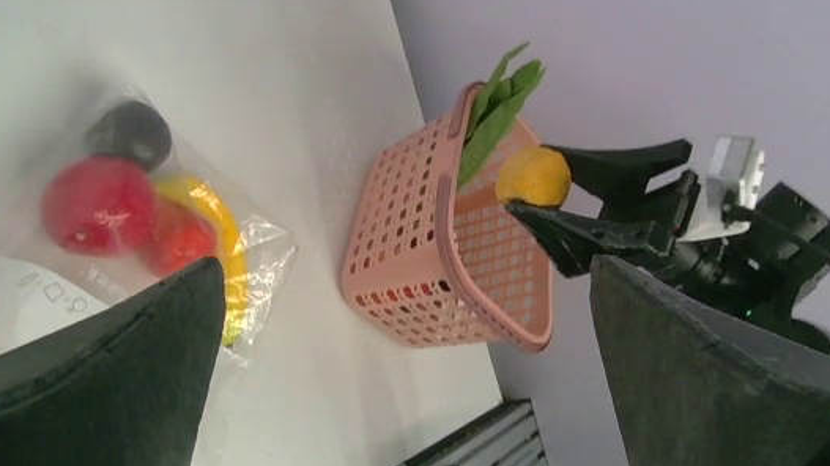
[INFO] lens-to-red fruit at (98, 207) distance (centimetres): 43
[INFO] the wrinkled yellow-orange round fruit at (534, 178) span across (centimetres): 6
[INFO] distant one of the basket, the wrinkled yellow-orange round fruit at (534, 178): basket
